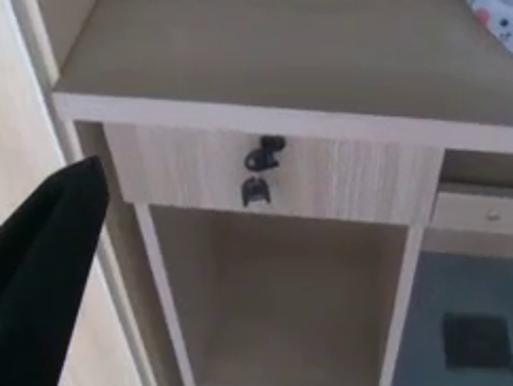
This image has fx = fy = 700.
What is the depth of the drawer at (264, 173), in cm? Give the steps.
Physical span ≈ 26.4 cm
Endpoints: (115, 162), (436, 187)
Apparent span = √((436 - 115)² + (187 - 162)²) = 322 px
Distance = focal length · physical span / apparent span = 700 · 26.4 / 322 = 57.4 cm
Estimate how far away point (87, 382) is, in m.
0.832
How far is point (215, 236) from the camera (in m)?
0.895
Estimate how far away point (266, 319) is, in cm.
96.4
